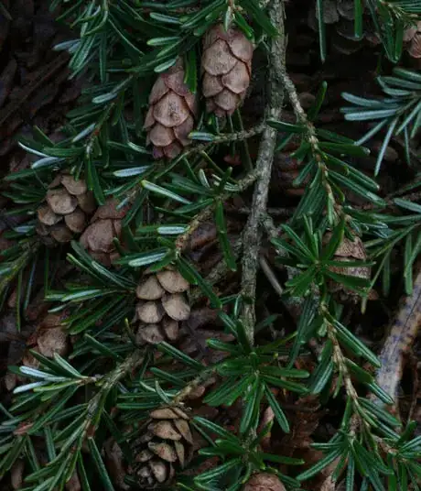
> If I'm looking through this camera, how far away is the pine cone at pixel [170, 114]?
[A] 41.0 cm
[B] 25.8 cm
B
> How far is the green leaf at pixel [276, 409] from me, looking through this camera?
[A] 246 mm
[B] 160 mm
A
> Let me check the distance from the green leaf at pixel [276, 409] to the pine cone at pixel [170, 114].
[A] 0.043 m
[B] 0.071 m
B
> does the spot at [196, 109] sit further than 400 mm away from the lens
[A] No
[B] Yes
A
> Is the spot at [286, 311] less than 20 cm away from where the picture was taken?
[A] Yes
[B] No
B
